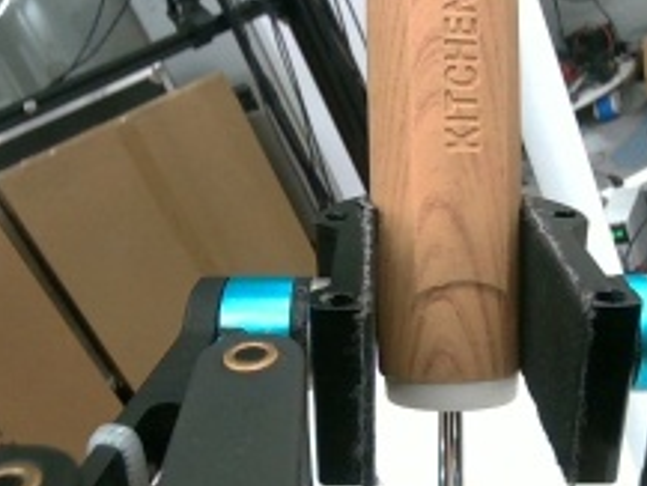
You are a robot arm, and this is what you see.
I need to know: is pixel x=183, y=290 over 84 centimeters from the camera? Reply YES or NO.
YES.
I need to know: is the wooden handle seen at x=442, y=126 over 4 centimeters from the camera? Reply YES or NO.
YES.
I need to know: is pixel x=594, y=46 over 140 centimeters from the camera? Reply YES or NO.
YES.
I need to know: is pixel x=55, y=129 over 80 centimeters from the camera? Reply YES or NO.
YES.
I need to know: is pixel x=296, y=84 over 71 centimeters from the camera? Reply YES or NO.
YES.
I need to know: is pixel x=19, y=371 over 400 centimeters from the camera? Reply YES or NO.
NO.
